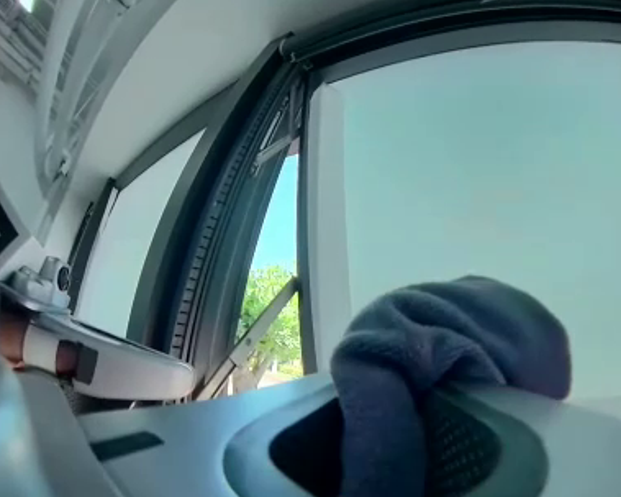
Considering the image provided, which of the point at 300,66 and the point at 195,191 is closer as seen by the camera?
the point at 195,191

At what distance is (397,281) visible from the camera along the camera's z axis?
0.425m

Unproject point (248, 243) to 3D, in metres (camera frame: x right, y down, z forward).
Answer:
(-0.112, -0.009, 0.462)

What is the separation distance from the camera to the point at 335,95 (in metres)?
0.521

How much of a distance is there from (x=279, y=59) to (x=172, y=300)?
52.0 cm

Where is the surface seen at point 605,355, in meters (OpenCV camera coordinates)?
(0.442, 0.182, 0.188)

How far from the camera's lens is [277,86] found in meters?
0.463

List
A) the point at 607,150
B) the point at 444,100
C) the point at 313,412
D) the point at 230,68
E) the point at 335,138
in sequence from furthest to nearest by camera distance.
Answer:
the point at 230,68, the point at 335,138, the point at 444,100, the point at 607,150, the point at 313,412

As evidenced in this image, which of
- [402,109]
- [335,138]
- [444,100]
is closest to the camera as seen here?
[444,100]

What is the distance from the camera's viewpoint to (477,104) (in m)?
0.343

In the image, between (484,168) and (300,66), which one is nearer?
(484,168)

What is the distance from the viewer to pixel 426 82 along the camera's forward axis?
1.320 feet

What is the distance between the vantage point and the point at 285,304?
0.482m

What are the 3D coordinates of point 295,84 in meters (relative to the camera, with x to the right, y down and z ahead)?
(-0.051, -0.353, 0.496)

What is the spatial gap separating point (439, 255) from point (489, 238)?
8.9cm

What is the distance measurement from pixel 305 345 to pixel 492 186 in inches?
18.67

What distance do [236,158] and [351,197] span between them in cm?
22.5

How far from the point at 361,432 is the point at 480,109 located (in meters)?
0.506

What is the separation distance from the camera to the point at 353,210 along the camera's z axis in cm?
48.7

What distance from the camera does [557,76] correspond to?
0.795 ft

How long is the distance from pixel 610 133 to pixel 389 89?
17.51 inches

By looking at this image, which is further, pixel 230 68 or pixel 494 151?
pixel 230 68

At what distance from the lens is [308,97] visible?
1.709 feet
